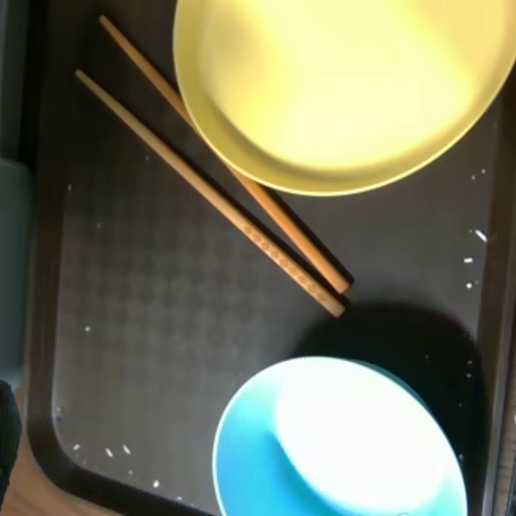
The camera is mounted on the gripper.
[request] What is the lateral distance, with direction, from the gripper tips to the chopstick near 277,254, in cm?
[reply] 0.6 centimeters to the right
[request] Find: distance between gripper tips and the light-blue bowl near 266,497. (in cm)
[reply] 20.2 centimeters
[request] Going 10 centimeters along the direction the fingers point: short of the chopstick near 277,254 still? (Y/N)
[reply] Y
